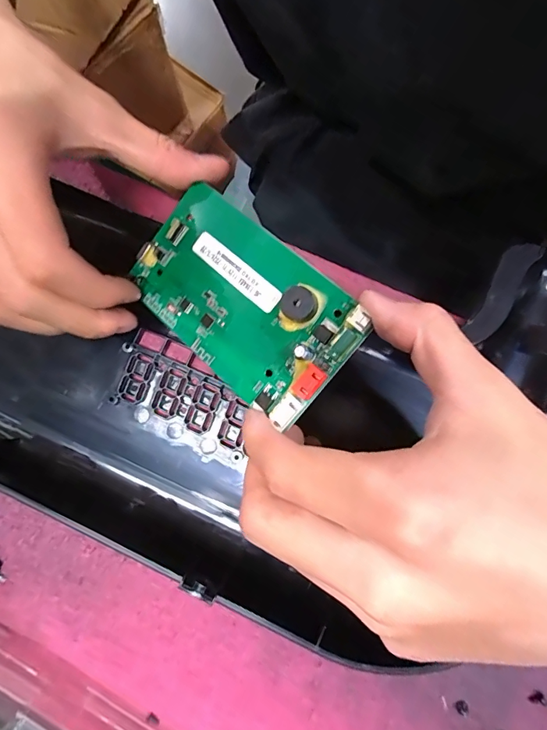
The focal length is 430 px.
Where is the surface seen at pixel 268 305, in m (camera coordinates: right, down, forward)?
(-0.002, -0.025, 0.181)

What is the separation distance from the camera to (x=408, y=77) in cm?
26.9

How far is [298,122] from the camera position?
0.373m

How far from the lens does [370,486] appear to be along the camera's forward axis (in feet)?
0.371

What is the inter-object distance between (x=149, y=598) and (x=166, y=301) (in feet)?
0.488

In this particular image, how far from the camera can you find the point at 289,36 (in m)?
0.280

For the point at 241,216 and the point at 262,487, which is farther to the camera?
the point at 241,216

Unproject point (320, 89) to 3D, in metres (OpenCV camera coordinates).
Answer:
(0.035, -0.203, 0.319)

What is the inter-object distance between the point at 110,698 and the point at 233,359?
0.590 ft

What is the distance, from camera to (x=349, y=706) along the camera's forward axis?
0.676 ft

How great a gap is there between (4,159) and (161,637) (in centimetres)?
21.9

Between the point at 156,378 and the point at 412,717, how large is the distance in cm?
20.4

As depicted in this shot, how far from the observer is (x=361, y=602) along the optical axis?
0.115 metres

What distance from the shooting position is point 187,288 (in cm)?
19.4

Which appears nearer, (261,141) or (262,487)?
(262,487)

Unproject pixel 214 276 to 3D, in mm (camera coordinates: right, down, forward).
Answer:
(-26, -39, 191)

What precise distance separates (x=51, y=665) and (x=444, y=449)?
0.734 ft

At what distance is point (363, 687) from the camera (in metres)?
0.207

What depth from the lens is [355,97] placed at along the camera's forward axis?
308 millimetres

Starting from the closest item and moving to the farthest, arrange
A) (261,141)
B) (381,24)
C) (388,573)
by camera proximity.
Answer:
(388,573)
(381,24)
(261,141)

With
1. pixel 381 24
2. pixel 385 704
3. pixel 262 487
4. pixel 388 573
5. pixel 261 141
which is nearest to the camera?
pixel 388 573

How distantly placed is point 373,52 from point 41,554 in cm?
34.5

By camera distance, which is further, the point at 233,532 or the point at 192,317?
the point at 233,532
